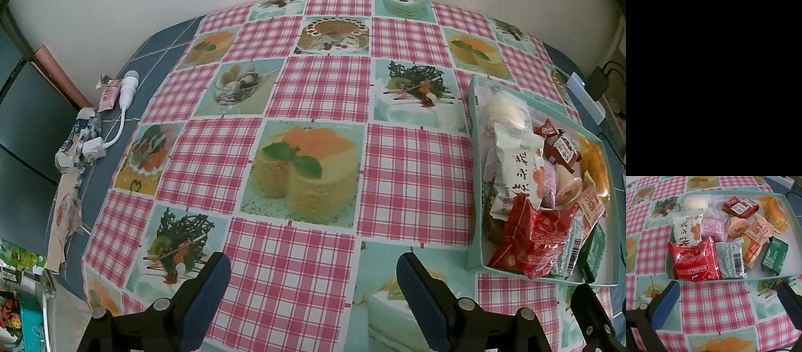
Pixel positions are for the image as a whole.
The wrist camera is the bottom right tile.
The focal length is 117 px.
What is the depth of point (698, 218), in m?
0.204
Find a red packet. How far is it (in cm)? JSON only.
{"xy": [695, 262], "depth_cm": 15.8}
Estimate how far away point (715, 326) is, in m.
0.157
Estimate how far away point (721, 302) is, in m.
0.184
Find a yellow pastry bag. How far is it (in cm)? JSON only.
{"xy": [775, 212], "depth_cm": 23.2}
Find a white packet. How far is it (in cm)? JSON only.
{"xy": [687, 227], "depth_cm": 19.9}
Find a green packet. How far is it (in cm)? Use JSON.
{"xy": [775, 259], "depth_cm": 20.2}
